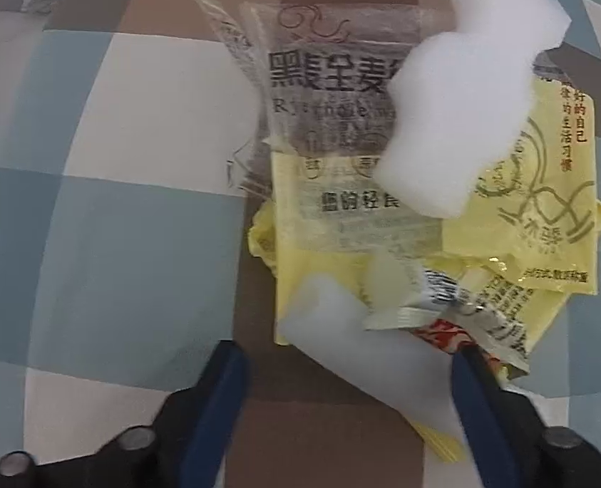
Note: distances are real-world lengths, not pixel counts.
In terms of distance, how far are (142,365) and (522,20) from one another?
0.15 metres

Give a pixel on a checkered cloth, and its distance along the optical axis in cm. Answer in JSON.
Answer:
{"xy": [119, 216], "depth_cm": 13.0}

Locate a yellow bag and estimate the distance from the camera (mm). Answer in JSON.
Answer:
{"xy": [547, 216], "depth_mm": 137}

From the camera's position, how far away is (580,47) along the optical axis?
0.648 ft

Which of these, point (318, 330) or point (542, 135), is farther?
point (542, 135)

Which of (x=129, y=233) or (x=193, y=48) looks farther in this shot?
(x=193, y=48)

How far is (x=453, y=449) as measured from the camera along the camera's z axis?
12.4 centimetres

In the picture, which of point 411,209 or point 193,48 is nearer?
point 411,209

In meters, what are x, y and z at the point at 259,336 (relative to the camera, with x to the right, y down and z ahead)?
(-0.012, 0.027, 0.128)

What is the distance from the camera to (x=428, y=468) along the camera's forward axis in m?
0.12

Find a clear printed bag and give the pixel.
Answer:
[319,81]

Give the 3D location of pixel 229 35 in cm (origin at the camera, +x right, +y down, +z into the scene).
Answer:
(-2.8, -7.6, 14.7)

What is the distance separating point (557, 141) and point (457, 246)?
2.42 inches

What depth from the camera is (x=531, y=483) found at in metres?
0.06

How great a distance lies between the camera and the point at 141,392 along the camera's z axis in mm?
117

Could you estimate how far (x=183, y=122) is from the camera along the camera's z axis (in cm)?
14.2

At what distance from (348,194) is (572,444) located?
0.272 feet

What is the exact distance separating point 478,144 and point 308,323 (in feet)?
0.21

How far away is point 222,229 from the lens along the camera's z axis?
135 mm

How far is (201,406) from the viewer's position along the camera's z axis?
0.09 metres
